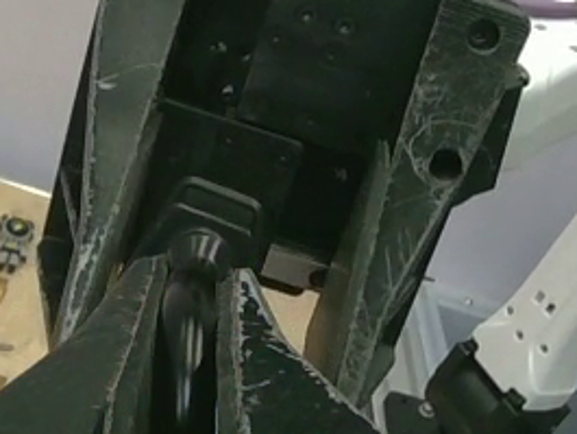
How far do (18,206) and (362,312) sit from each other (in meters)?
0.66

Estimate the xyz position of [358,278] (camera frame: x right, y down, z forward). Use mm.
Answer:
(15, 13, 185)

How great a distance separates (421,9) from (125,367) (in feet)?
0.46

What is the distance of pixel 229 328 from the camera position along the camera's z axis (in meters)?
0.11

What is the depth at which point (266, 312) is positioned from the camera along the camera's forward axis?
4.62 inches

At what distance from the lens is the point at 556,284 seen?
0.57 meters

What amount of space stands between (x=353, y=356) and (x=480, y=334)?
0.45 m

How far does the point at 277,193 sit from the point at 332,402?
0.13m

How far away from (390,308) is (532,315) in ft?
1.38

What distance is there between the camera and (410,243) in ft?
0.63

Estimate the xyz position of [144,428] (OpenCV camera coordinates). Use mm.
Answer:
(-17, 25, 104)

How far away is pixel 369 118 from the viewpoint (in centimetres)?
21.7

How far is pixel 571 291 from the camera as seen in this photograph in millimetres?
558

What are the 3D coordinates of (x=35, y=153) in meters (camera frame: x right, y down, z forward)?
(-0.256, -0.064, 0.846)

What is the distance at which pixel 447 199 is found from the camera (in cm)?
19.7

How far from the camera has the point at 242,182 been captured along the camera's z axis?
22.0cm

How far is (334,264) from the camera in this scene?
0.20 metres

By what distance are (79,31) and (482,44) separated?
63.5cm
